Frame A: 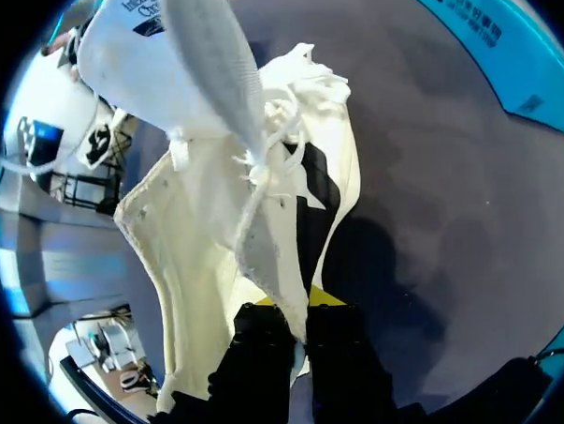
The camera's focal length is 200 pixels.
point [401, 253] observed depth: 143 mm
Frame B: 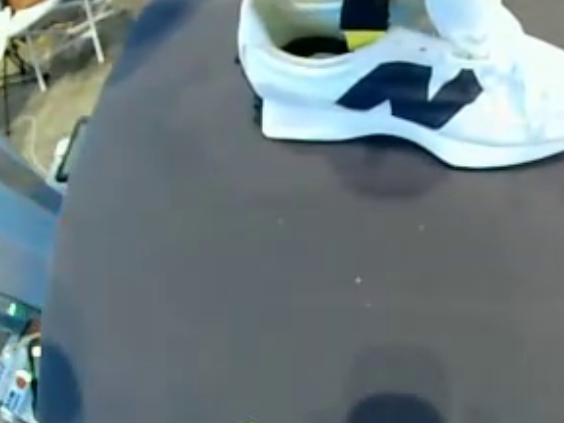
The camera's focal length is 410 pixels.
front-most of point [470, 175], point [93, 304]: point [470, 175]
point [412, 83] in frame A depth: 150 mm
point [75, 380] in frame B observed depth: 320 mm
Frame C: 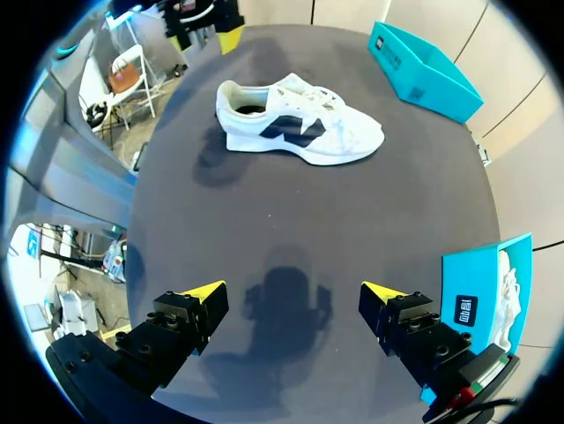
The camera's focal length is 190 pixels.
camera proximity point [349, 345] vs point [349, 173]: point [349, 345]
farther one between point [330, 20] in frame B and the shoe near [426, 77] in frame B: point [330, 20] in frame B
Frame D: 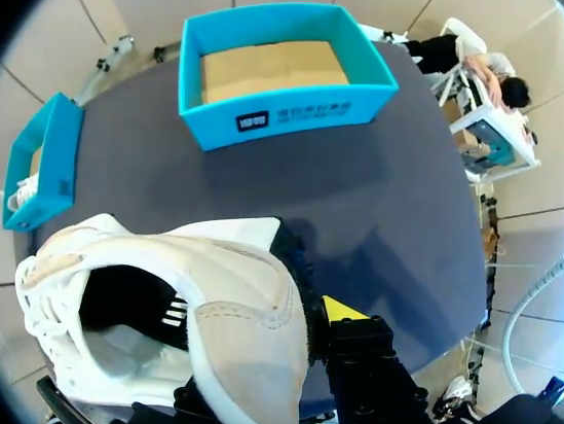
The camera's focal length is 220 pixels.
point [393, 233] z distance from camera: 412 mm
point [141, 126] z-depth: 403 mm
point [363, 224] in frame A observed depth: 158 mm
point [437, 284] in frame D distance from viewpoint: 405 mm
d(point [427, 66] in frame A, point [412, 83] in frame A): 50 mm
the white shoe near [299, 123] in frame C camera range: 249 mm
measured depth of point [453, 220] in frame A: 128 mm
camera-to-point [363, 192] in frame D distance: 418 mm
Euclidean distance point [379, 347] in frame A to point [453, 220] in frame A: 139 mm
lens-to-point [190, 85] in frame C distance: 369 mm
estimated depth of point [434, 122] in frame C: 359 mm
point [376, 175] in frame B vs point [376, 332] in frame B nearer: point [376, 332] in frame B
